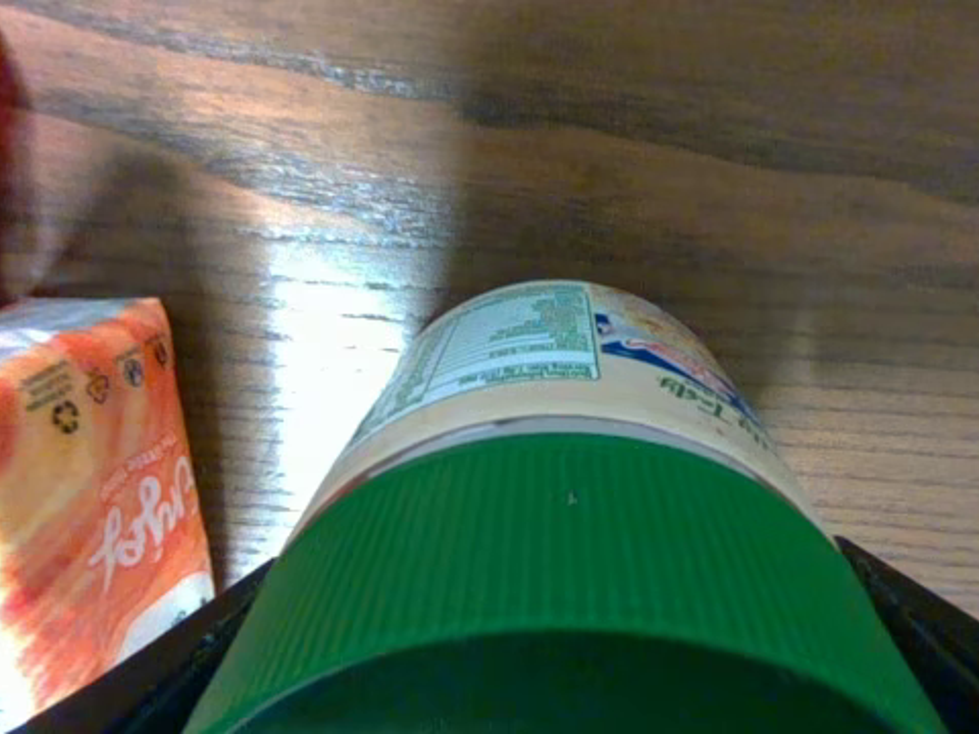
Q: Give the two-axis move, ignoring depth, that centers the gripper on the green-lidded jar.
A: right: 0.2 cm; up: 3.3 cm
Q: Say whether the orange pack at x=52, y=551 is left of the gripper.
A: yes
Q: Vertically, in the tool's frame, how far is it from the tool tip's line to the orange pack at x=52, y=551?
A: up: 1.1 cm
